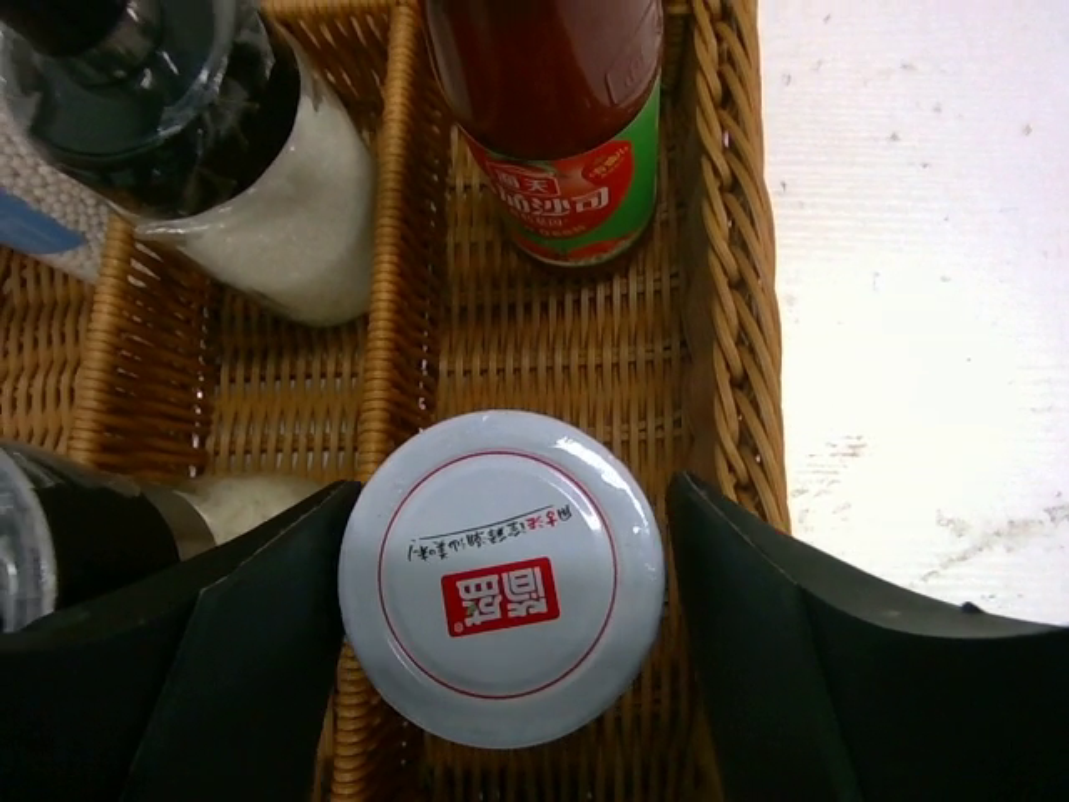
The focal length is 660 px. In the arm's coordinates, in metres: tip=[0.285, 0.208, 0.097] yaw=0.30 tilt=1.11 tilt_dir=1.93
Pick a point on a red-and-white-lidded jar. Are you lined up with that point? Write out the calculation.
Red-and-white-lidded jar: pixel (501, 577)
Going straight down, the gripper lands at: (515, 492)
Offset right in the picture ≈ 0.004 m
Offset up in the picture ≈ -0.019 m
Picture right, in the arm's axes = (cos(yaw), sin(yaw)) = (cos(0.30), sin(0.30)) = (0.955, 0.296)
Picture up, in the arm's axes = (-sin(yaw), cos(yaw)) = (-0.296, 0.955)
Move = offset right * picture right + offset up * picture up = 0.004 * (0.955, 0.296) + (-0.019) * (-0.296, 0.955) = (0.009, -0.017) m
New position = tip + move = (0.285, 0.208) + (0.009, -0.017) = (0.294, 0.191) m
Length of the move = sqrt(0.009^2 + (-0.017)^2) = 0.019 m
Lined up (within 0.02 m)? 0.019 < 0.02, so yes
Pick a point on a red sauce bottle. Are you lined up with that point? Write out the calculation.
Red sauce bottle: pixel (560, 134)
Going straight down, the gripper lands at: (515, 492)
Offset right in the picture ≈ 0.014 m
Offset up in the picture ≈ 0.077 m
Picture right, in the arm's axes = (cos(yaw), sin(yaw)) = (cos(0.30), sin(0.30)) = (0.955, 0.296)
Picture up, in the arm's axes = (-sin(yaw), cos(yaw)) = (-0.296, 0.955)
Move = offset right * picture right + offset up * picture up = 0.014 * (0.955, 0.296) + 0.077 * (-0.296, 0.955) = (-0.009, 0.078) m
New position = tip + move = (0.285, 0.208) + (-0.009, 0.078) = (0.276, 0.286) m
Length of the move = sqrt((-0.009)^2 + 0.078^2) = 0.079 m
Lined up (within 0.02 m)? 0.079 >= 0.02, so no
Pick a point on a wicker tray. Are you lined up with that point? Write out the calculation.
Wicker tray: pixel (735, 335)
Going straight down, the gripper lands at: (515, 492)
Offset right in the picture ≈ 0.055 m
Offset up in the picture ≈ 0.040 m
Picture right, in the arm's axes = (cos(yaw), sin(yaw)) = (cos(0.30), sin(0.30)) = (0.955, 0.296)
Picture up, in the arm's axes = (-sin(yaw), cos(yaw)) = (-0.296, 0.955)
Move = offset right * picture right + offset up * picture up = 0.055 * (0.955, 0.296) + 0.040 * (-0.296, 0.955) = (0.041, 0.054) m
New position = tip + move = (0.285, 0.208) + (0.041, 0.054) = (0.326, 0.262) m
Length of the move = sqrt(0.041^2 + 0.054^2) = 0.068 m
Lined up (within 0.02 m)? 0.068 >= 0.02, so no
